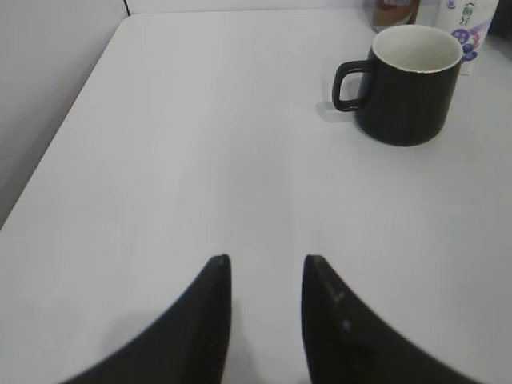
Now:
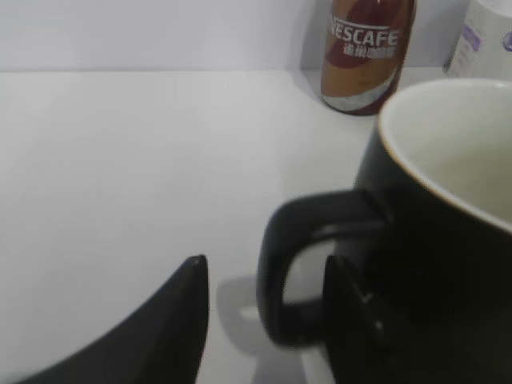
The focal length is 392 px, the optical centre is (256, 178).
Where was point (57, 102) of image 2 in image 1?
[231, 30]
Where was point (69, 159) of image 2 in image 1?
[246, 58]
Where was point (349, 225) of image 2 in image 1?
[360, 68]
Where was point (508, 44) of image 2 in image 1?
[448, 5]
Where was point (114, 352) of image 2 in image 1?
on the gripper
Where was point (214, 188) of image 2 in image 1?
[313, 71]
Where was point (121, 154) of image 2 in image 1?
[269, 56]
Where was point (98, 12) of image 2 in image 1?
out of view
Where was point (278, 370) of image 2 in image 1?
[337, 125]
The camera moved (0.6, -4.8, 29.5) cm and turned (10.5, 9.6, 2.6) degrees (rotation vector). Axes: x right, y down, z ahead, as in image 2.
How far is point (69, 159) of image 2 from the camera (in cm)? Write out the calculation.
Match in image 1: (246, 58)
Lens distortion: small
Corrected for the turn = (246, 58) rotated by (-10.5, -9.6, -2.6) degrees = (177, 134)
Disparity in x = 177 - 69 = 108 px
Pixels from centre = 177 - 256 = -79 px
Depth = (focal length · move right - pixels from centre · move ahead) / disparity = (392 · 0.6 - (-79) · 29.5) / 108 = (235.2 - (-2330.5)) / 108 = 2565.7 / 108 = 23.8 cm
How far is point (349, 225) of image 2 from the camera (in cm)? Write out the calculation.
Match in image 1: (360, 68)
Lens distortion: small
Corrected for the turn = (360, 68) rotated by (-10.5, -9.6, -2.6) degrees = (286, 142)
Disparity in y = 142 - 225 = -83 px
Pixels from centre = 142 - 178 = -36 px
Depth = (focal length · move down - pixels from centre · move ahead) / disparity = (392 · (-4.8) - (-36) · 29.5) / (-83) = (-1881.6 - (-1062)) / (-83) = -819.6 / (-83) = 9.9 cm
